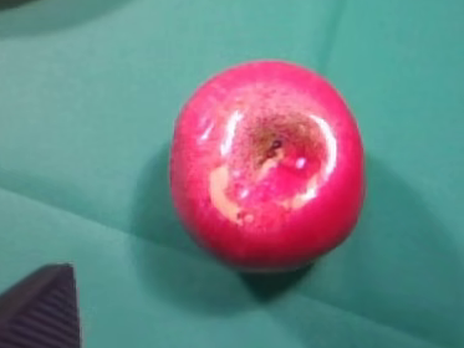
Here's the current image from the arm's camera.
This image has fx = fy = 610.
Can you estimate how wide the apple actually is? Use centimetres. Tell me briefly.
The true width of the apple is 6.9 centimeters.
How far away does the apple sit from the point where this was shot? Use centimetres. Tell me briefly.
Seen from the camera, the apple lies at a depth of 20.8 centimeters.
